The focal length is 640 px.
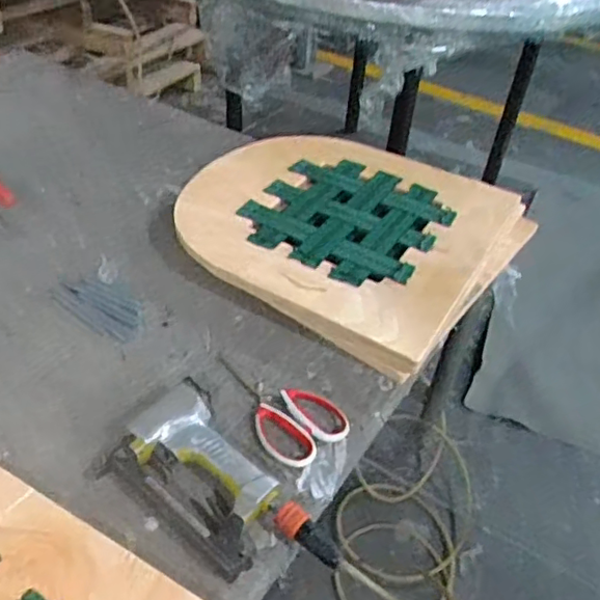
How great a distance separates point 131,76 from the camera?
2391 millimetres

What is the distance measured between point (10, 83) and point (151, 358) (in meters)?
0.837

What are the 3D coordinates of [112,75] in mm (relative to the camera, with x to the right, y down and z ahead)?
(-694, -832, 2358)

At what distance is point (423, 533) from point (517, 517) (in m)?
0.193

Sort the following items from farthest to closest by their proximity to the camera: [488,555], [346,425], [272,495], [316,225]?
[488,555]
[316,225]
[346,425]
[272,495]

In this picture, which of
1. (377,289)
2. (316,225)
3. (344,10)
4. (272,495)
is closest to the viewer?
(272,495)

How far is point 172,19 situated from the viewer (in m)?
2.486

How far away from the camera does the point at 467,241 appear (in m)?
0.949

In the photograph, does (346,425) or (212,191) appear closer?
(346,425)

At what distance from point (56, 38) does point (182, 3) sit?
1.708 feet

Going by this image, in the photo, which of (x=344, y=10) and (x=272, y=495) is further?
(x=344, y=10)

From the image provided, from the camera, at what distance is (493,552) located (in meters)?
1.178

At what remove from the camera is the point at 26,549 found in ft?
1.911

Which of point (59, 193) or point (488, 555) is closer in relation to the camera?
point (59, 193)

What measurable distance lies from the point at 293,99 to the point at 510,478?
159.0 cm

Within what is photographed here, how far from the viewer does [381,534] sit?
1198mm

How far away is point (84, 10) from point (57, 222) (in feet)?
4.960

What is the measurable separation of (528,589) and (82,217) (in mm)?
1004

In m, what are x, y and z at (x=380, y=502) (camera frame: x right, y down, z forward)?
(0.156, 0.393, 1.233)

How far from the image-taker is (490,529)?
121.1 cm

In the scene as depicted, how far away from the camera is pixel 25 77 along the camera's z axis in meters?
1.333

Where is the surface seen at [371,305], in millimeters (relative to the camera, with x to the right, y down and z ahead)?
(92, 7, 828)

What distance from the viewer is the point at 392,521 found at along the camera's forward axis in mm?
1203
